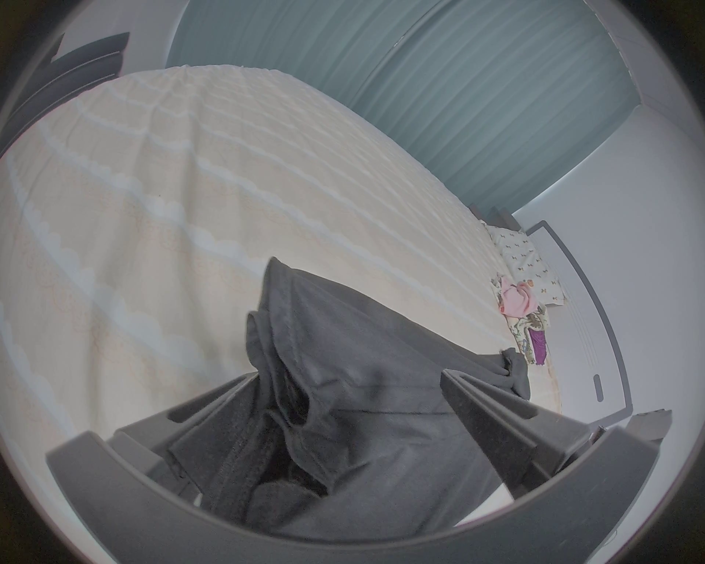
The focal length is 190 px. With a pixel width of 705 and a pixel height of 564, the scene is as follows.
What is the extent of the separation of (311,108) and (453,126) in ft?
3.789

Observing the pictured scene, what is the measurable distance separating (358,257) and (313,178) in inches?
5.04

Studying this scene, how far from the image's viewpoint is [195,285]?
9.8 centimetres

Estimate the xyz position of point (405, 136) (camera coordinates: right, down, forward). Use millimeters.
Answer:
(386, -1038, 1125)

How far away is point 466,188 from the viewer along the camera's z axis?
1374 mm

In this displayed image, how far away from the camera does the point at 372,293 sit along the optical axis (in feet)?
0.623

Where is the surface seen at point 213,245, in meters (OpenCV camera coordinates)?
(-0.099, -0.026, 0.116)

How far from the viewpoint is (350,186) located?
280 millimetres

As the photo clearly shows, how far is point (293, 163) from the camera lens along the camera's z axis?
0.733 feet

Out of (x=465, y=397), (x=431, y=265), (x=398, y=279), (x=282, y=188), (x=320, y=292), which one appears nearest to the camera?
(x=465, y=397)

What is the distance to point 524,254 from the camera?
1014mm

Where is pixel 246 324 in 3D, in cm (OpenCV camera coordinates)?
(-6.5, 2.6, 10.8)

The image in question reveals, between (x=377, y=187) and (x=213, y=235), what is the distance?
30.9cm

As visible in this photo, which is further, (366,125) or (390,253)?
(366,125)

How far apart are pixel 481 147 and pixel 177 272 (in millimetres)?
1771

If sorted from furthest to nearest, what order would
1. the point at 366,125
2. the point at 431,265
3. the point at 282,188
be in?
the point at 366,125 → the point at 431,265 → the point at 282,188

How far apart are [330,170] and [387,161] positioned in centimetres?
33.6

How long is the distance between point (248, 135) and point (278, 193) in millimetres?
129

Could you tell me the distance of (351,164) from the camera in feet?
1.090

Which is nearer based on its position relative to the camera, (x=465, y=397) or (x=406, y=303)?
(x=465, y=397)

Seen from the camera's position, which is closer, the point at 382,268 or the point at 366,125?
the point at 382,268

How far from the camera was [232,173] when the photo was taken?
15.6 centimetres

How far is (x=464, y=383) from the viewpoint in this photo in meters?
0.071
